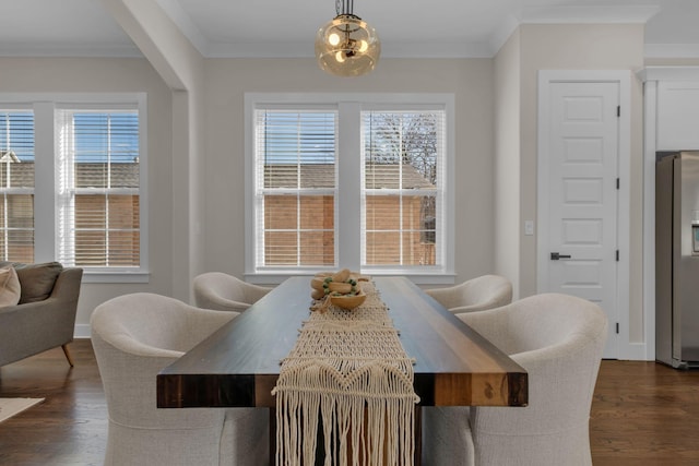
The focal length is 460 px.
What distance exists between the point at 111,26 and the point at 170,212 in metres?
1.73

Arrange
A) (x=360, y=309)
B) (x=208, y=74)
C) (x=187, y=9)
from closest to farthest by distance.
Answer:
(x=360, y=309) → (x=187, y=9) → (x=208, y=74)

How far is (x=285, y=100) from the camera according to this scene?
454 centimetres

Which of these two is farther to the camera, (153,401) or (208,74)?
(208,74)

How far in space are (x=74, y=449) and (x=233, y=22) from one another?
342 cm

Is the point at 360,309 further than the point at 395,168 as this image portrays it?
No

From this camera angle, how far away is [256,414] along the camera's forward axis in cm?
161

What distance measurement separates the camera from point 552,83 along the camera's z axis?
3904mm

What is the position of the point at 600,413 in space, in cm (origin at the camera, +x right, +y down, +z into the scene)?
(153, 110, 281)

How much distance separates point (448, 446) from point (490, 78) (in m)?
3.90

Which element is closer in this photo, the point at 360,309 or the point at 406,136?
the point at 360,309

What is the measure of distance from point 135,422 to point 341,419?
740mm

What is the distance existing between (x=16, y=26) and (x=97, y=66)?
68 centimetres

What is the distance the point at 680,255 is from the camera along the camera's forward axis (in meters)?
3.76

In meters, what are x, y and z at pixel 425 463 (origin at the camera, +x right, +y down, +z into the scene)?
(0.31, 0.93, 1.86)

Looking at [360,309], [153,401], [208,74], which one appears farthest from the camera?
[208,74]

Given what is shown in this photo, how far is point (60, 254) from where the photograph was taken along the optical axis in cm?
462

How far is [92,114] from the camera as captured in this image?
4.67 m

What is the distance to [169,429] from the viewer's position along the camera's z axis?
4.66 ft

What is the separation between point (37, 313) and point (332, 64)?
2.79m

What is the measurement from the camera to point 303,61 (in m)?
4.53

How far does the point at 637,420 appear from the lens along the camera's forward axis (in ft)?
8.87

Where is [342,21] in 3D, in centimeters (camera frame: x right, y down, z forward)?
(-3, -103, 224)
